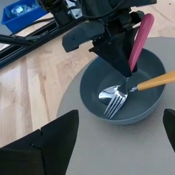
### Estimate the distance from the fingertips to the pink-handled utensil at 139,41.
6.7 in

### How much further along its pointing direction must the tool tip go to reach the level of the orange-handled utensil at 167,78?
5.0 in

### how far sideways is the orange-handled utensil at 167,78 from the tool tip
3.2 in to the right

